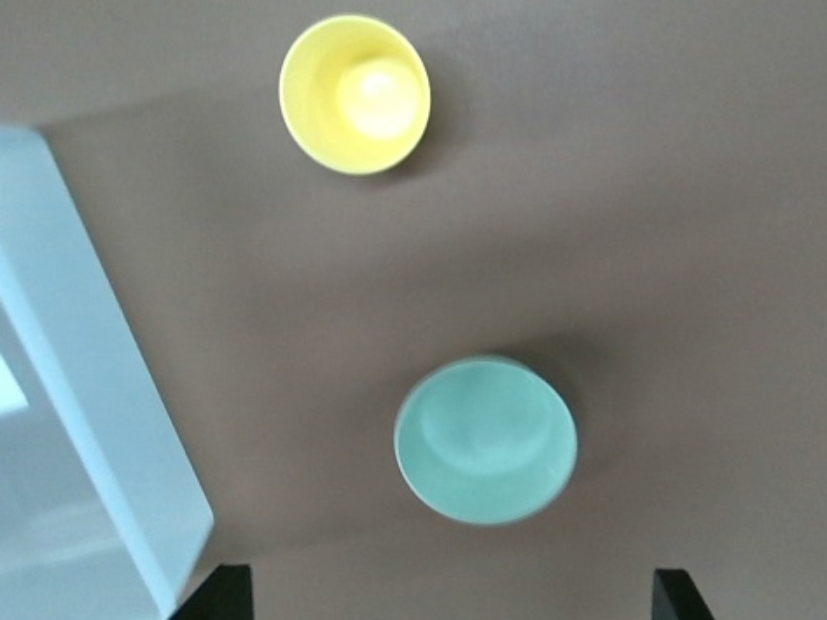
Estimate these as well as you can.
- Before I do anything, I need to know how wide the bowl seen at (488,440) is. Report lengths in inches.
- 5.0 in
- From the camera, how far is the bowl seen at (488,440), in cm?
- 50.6 cm
